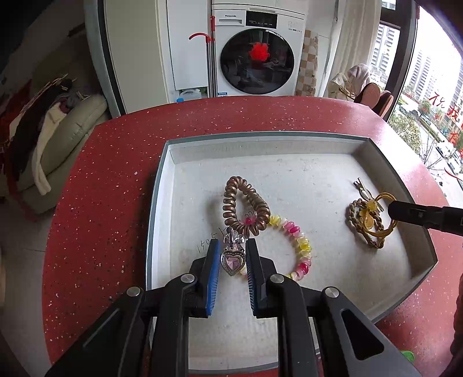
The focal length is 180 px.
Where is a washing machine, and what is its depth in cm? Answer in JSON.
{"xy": [249, 60], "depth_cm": 88.0}
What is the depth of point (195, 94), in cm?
107.6
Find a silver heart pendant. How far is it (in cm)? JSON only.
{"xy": [232, 259], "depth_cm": 12.3}
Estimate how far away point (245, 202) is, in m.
0.172
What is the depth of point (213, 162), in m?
0.206
